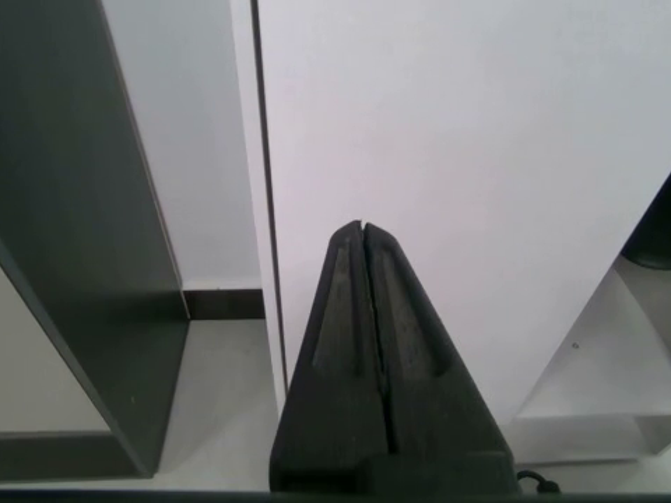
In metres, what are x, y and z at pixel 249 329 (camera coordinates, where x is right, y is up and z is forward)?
(-0.133, -0.120, 0.705)

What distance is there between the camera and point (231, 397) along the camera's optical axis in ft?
2.05

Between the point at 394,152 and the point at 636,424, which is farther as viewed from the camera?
the point at 636,424

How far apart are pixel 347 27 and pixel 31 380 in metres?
0.39

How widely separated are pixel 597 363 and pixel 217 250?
0.50 meters

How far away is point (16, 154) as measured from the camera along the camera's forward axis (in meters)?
0.30

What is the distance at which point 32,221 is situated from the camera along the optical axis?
31.8 cm

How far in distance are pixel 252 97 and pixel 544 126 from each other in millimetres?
150

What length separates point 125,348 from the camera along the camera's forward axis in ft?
1.54

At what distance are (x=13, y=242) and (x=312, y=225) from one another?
0.20 meters

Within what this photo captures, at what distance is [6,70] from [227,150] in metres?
0.26

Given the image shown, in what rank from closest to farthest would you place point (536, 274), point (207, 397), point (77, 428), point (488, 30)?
1. point (488, 30)
2. point (536, 274)
3. point (77, 428)
4. point (207, 397)

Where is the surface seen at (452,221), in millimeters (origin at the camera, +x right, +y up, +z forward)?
(71, 18, 280)

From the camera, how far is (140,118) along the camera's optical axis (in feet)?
1.65

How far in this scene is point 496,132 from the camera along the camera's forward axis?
24.0cm

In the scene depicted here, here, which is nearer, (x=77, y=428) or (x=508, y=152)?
(x=508, y=152)

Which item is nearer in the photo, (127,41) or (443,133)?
(443,133)

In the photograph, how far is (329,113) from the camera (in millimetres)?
229

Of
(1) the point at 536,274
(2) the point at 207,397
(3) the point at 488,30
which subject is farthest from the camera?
(2) the point at 207,397

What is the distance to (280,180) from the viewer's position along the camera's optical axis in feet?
0.84

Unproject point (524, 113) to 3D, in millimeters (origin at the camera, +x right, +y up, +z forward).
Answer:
(96, 70, 234)

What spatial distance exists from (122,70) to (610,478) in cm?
74.8

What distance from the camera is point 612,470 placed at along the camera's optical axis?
582mm
